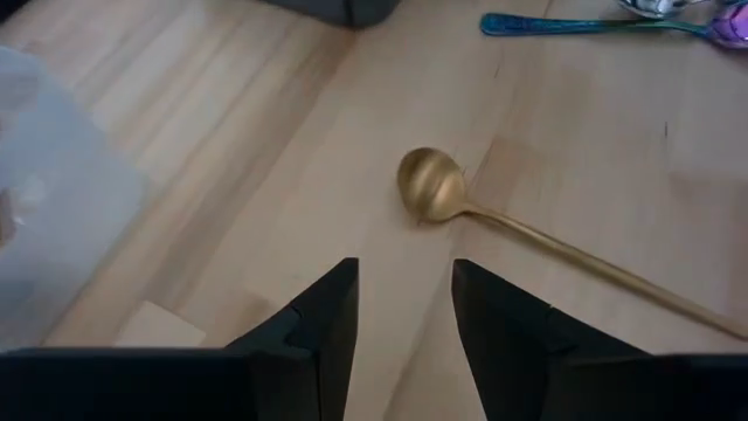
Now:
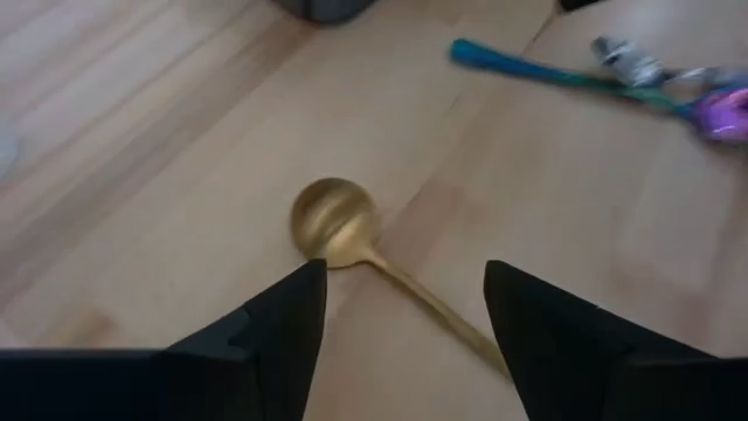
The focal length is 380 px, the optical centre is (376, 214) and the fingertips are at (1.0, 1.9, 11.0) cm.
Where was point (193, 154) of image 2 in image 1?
[290, 157]
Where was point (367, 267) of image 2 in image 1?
[465, 216]
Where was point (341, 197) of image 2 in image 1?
[433, 162]
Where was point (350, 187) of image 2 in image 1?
[436, 153]
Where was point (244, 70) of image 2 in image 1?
[307, 81]
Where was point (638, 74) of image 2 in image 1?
[655, 8]
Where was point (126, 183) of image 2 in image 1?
[241, 192]
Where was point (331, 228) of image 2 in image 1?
[433, 188]
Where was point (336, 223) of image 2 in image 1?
[435, 184]
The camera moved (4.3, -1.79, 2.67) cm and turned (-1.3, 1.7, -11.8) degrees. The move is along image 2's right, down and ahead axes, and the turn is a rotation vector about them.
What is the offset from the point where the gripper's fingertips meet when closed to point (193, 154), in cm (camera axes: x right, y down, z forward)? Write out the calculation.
Same point in image 1: (290, 157)
Lens distortion: small
Corrected for the turn = (290, 157) rotated by (1.3, -1.7, 11.8) degrees = (292, 130)
Disparity in x = 292 - 193 = 99 px
Pixels from centre = 292 - 376 = -84 px
Depth = (focal length * move right - pixels from centre * move ahead) / disparity = (380 * 4.3 - (-84) * 2.67) / 99 = (1634 - (-224.28)) / 99 = 1858.28 / 99 = 18.8 cm
Right of the camera = (x - centre x) * depth / focal length = (193 - 376) * 18.8 / 380 = -9.1 cm
Down from the camera = (y - centre y) * depth / focal length = (154 - 214) * 18.8 / 380 = -3.0 cm
From the fingertips = (right, down, depth) - fingertips = (-9.1, -3.0, 18.8) - (1.0, 1.9, 11.0) = (-10.1, -4.9, 7.8) cm
Would closing now pinch that exact spot? no
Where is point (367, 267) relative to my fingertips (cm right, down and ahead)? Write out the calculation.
Same point in image 1: (465, 216)
Lens distortion: small
Corrected for the turn = (465, 216) rotated by (1.3, -1.7, 11.8) degrees = (452, 224)
Disparity in x = 452 - 367 = 85 px
Pixels from centre = 452 - 376 = 76 px
Depth = (focal length * move right - pixels from centre * move ahead) / disparity = (380 * 4.3 - 76 * 2.67) / 85 = (1634 - 202.92) / 85 = 1431.08 / 85 = 16.8 cm
Right of the camera = (x - centre x) * depth / focal length = (367 - 376) * 16.8 / 380 = -0.4 cm
Down from the camera = (y - centre y) * depth / focal length = (267 - 214) * 16.8 / 380 = 2.3 cm
From the fingertips = (right, down, depth) - fingertips = (-0.4, 2.3, 16.8) - (1.0, 1.9, 11.0) = (-1.4, 0.4, 5.8) cm
Would closing now pinch that exact spot? no
